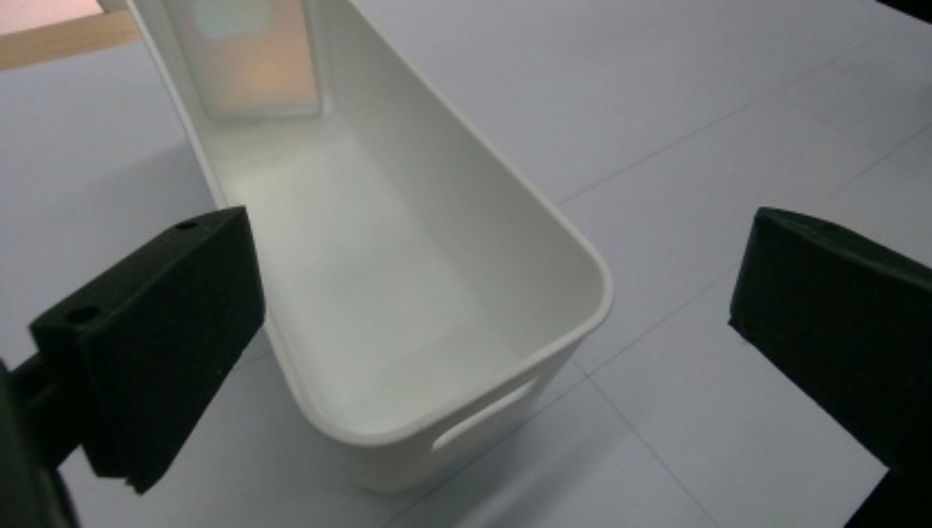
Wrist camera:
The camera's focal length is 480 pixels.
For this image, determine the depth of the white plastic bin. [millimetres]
244 mm.
